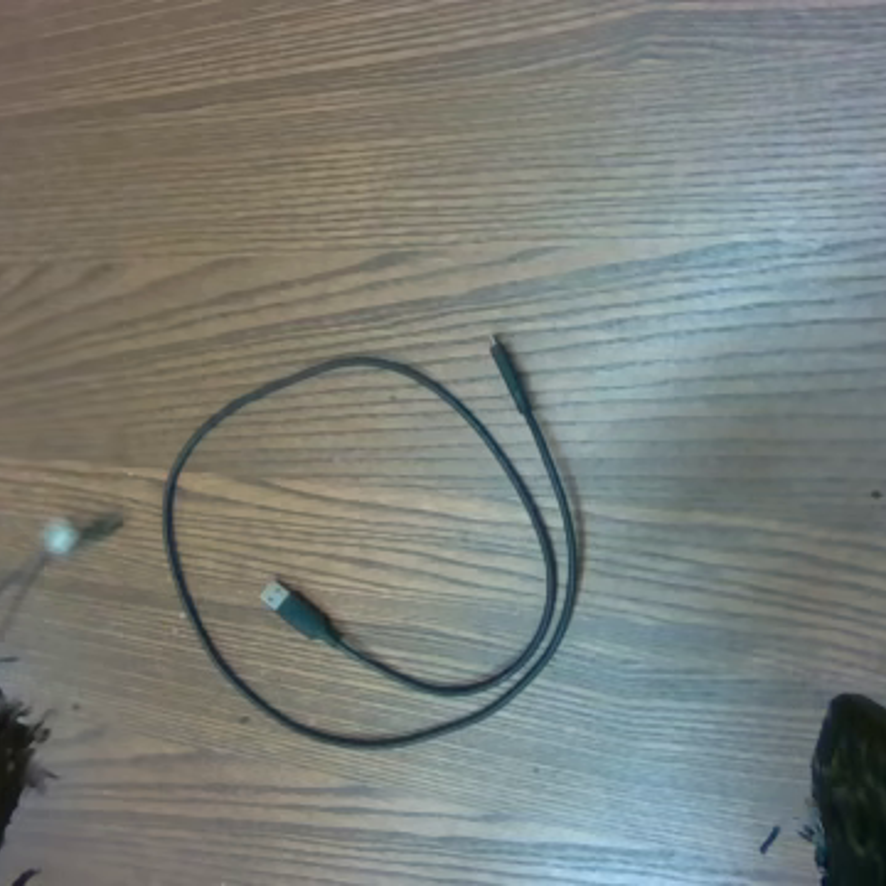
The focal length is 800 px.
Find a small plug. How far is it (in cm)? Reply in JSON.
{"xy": [294, 606], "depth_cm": 43.0}
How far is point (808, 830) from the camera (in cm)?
35.3
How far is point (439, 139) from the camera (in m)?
0.39
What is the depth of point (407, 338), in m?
0.40
